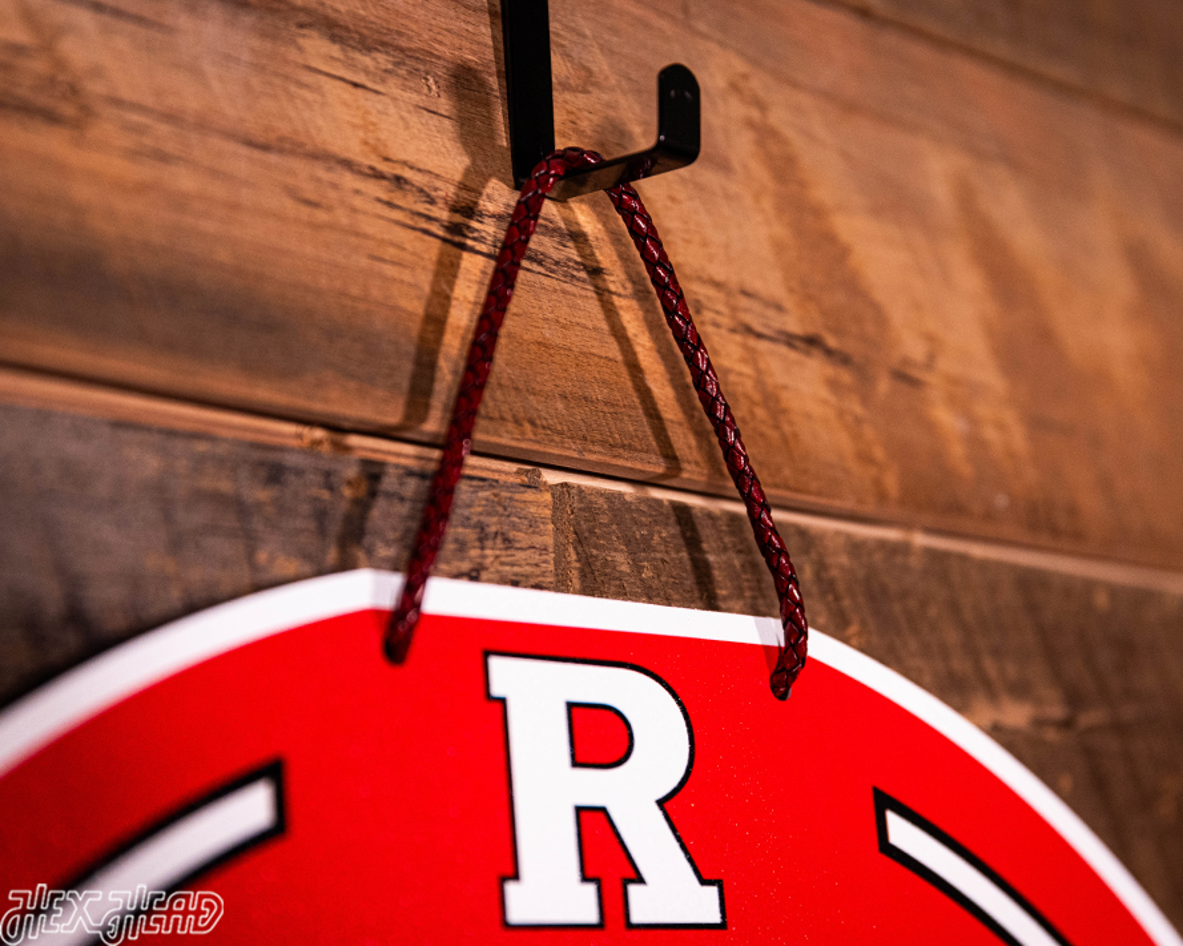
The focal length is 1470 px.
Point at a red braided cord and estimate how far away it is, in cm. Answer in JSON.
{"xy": [697, 375], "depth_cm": 32.1}
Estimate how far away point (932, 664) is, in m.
0.38
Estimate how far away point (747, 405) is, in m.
0.36
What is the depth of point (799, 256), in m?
0.38
